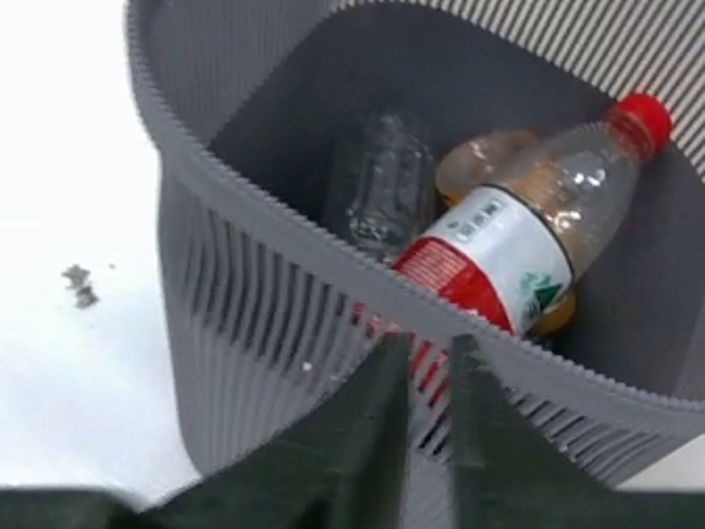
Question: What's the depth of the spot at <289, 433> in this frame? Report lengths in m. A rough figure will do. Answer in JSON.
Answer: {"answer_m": 0.10}

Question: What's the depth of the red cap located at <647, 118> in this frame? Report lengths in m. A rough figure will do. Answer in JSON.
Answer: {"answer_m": 0.39}

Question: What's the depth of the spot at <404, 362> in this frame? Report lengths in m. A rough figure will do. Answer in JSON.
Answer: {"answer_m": 0.14}

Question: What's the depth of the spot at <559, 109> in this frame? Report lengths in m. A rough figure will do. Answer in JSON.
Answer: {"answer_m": 0.43}

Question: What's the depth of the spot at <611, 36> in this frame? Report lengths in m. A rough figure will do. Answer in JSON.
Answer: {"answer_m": 0.39}

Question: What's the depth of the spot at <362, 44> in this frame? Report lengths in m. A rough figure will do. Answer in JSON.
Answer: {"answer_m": 0.42}

